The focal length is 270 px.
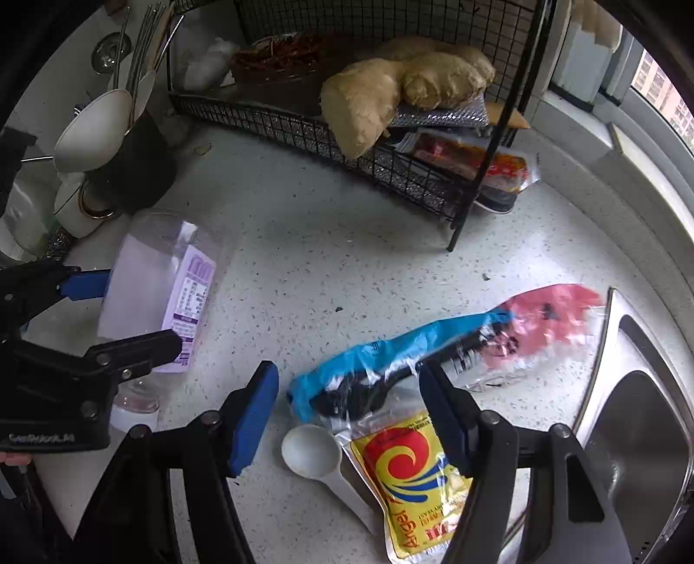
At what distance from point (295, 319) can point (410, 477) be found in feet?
0.37

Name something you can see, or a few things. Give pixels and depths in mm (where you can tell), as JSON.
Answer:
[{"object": "yellow sachet", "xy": [417, 482], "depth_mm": 113}, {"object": "purple label", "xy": [191, 300], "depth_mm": 144}, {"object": "black wire rack", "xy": [391, 174]}, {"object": "white measuring scoop", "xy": [312, 451], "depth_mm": 128}, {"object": "steel sink", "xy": [642, 434]}]

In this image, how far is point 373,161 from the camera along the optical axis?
173mm

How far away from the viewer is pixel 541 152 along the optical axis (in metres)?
0.17

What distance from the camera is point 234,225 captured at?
18.3cm

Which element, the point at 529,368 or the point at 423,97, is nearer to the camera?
the point at 423,97

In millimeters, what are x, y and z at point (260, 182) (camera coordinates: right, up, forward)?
(-74, 94, 198)

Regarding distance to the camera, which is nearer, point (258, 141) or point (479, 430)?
point (479, 430)

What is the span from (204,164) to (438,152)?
8.66 inches

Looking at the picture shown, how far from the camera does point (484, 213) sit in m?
0.18

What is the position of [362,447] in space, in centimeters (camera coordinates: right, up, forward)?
(0.7, -8.1, 12.6)

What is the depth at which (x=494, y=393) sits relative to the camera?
13.3 cm

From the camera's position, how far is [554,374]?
13.3cm

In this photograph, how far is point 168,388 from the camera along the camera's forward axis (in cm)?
14.1

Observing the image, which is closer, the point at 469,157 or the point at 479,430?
the point at 479,430

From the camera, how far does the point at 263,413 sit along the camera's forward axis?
3.34 inches

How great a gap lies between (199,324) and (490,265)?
200 millimetres

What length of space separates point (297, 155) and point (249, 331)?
0.15m
